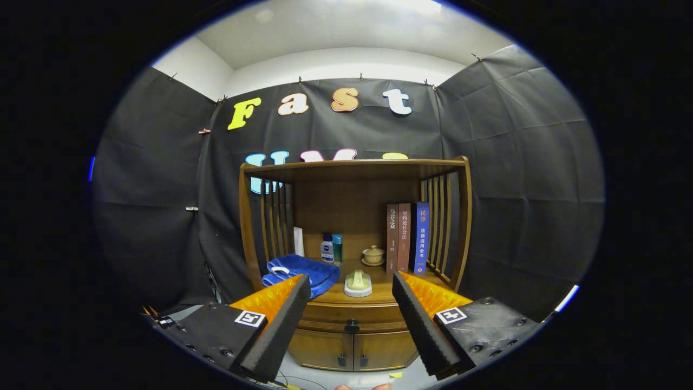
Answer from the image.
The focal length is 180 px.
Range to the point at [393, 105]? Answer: About 1076 millimetres.
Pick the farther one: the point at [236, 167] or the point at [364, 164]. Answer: The point at [236, 167].
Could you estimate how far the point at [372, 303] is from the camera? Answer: About 371 millimetres.
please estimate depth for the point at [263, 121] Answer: About 1076 millimetres.
